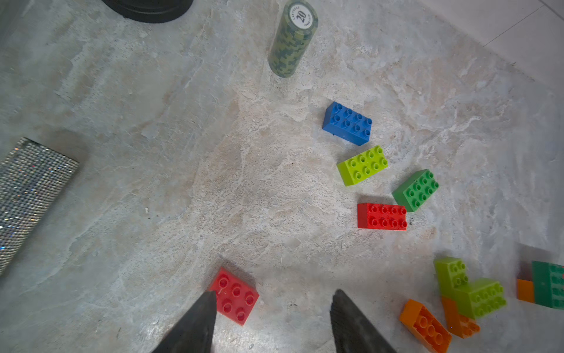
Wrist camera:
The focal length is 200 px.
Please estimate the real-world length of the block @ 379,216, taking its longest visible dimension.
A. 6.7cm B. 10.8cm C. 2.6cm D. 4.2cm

A

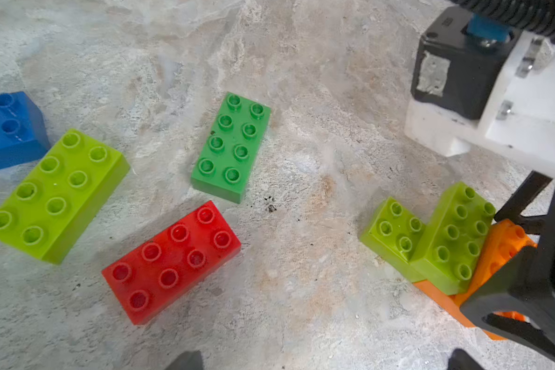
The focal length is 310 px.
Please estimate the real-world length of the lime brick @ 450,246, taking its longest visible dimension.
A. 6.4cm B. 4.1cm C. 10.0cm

A

